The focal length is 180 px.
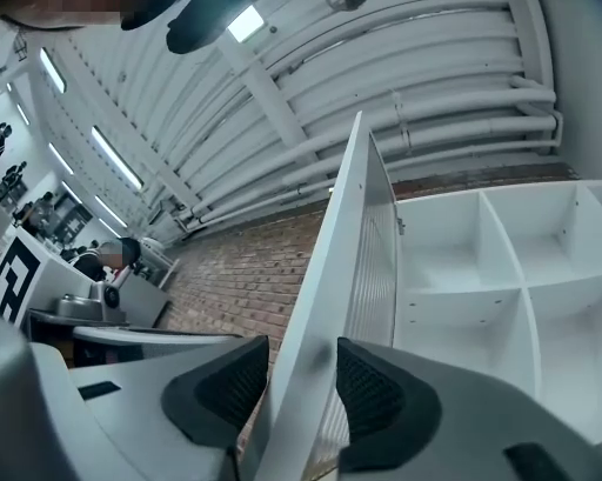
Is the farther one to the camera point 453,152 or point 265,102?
point 265,102

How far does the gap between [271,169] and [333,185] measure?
504 millimetres

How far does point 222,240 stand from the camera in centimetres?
198.7

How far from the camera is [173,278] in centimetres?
207.9

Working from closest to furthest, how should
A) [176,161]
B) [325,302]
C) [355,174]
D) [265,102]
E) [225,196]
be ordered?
1. [325,302]
2. [355,174]
3. [265,102]
4. [225,196]
5. [176,161]

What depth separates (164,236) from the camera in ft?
10.646

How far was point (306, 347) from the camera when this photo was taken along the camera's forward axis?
0.099 m

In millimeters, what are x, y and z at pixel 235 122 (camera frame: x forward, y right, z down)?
(1509, -636, -1158)

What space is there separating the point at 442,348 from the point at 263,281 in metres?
0.984

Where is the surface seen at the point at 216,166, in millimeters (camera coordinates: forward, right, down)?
(1976, -1028, -915)

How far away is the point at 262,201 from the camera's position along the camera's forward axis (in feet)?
5.376

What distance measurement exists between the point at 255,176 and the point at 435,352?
156.3cm

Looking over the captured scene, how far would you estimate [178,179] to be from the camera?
229.2 centimetres

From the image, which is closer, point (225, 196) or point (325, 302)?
point (325, 302)

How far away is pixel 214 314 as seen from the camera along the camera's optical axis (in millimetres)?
1139

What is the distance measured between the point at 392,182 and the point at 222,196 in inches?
62.99

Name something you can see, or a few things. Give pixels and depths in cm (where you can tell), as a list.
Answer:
- cabinet door (340, 261): 13.5 cm
- white cabinet (513, 284)

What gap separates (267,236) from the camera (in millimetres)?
1495
